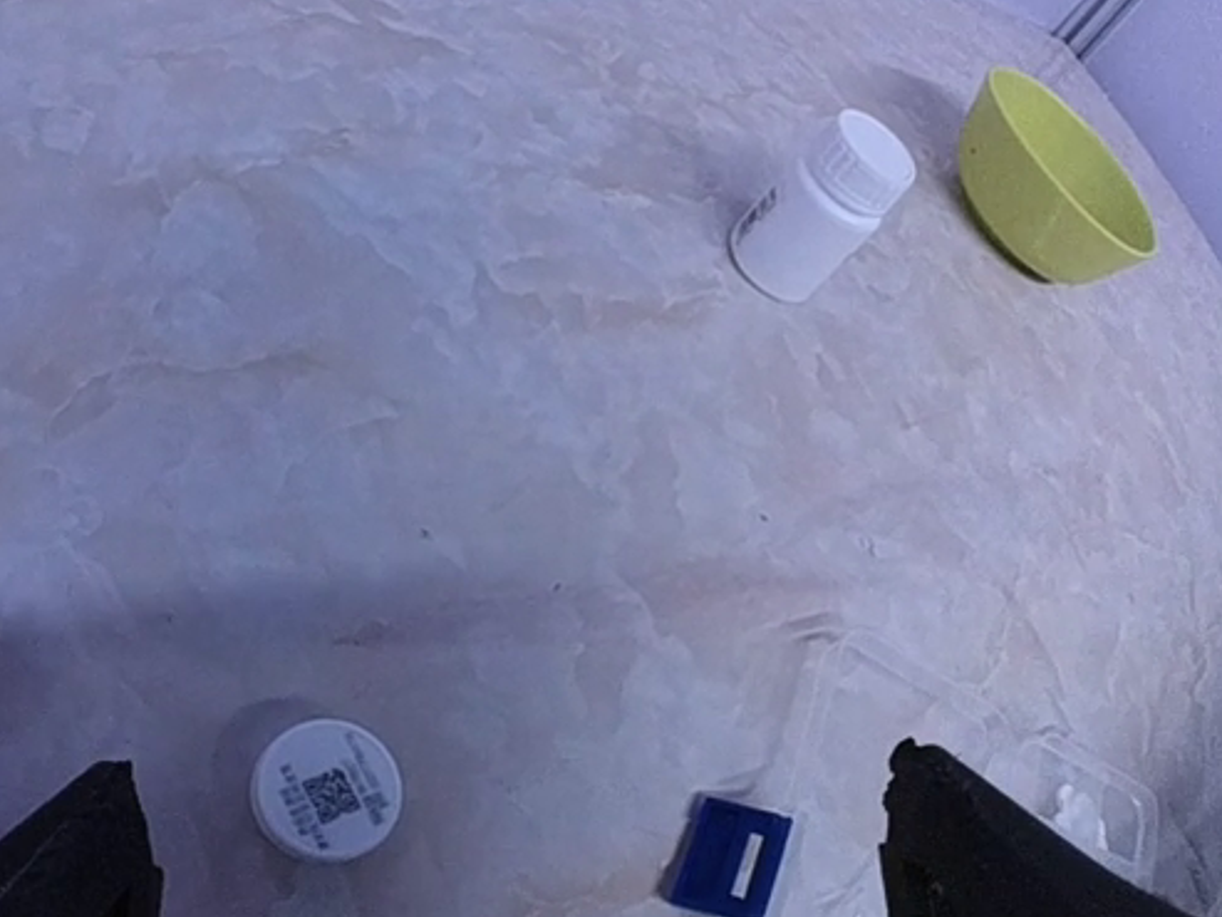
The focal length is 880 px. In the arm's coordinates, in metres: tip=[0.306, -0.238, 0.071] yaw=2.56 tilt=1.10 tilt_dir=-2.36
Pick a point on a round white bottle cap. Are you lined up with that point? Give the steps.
Round white bottle cap: pixel (323, 786)
Where the gripper would land, going straight down: (387, 849)
Gap right in the picture ~ -0.014 m
Gap up in the picture ~ 0.010 m
Picture right, in the arm's axes = (cos(yaw), sin(yaw)) = (cos(2.56), sin(2.56)) = (-0.836, 0.549)
Picture up, in the arm's axes = (-sin(yaw), cos(yaw)) = (-0.549, -0.836)
Move = gap right * picture right + gap up * picture up = -0.014 * (-0.836, 0.549) + 0.010 * (-0.549, -0.836) = (0.006, -0.016) m
New position = tip + move = (0.306, -0.238) + (0.006, -0.016) = (0.312, -0.254) m
Distance to move = sqrt(0.006**2 + (-0.016)**2) = 0.017 m
Lined up (within 0.02 m)? 0.017 < 0.02, so yes
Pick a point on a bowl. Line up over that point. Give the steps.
Bowl: pixel (1052, 194)
Where the gripper would land, going straight down: (387, 849)
Gap right in the picture ~ 0.240 m
Gap up in the picture ~ 0.215 m
Picture right, in the arm's axes = (cos(yaw), sin(yaw)) = (cos(2.56), sin(2.56)) = (-0.836, 0.549)
Picture up, in the arm's axes = (-sin(yaw), cos(yaw)) = (-0.549, -0.836)
Move = gap right * picture right + gap up * picture up = 0.240 * (-0.836, 0.549) + 0.215 * (-0.549, -0.836) = (-0.319, -0.048) m
New position = tip + move = (0.306, -0.238) + (-0.319, -0.048) = (-0.013, -0.286) m
Distance to move = sqrt((-0.319)**2 + (-0.048)**2) = 0.323 m
Lined up before moving (within 0.02 m)? 0.323 >= 0.02, so no
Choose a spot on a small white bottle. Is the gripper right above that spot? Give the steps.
Small white bottle: pixel (809, 224)
Where the gripper would land, going straight down: (387, 849)
Gap right in the picture ~ 0.106 m
Gap up in the picture ~ 0.161 m
Picture right, in the arm's axes = (cos(yaw), sin(yaw)) = (cos(2.56), sin(2.56)) = (-0.836, 0.549)
Picture up, in the arm's axes = (-sin(yaw), cos(yaw)) = (-0.549, -0.836)
Move = gap right * picture right + gap up * picture up = 0.106 * (-0.836, 0.549) + 0.161 * (-0.549, -0.836) = (-0.177, -0.076) m
New position = tip + move = (0.306, -0.238) + (-0.177, -0.076) = (0.129, -0.314) m
Distance to move = sqrt((-0.177)**2 + (-0.076)**2) = 0.193 m
Lined up (within 0.02 m)? 0.193 >= 0.02, so no
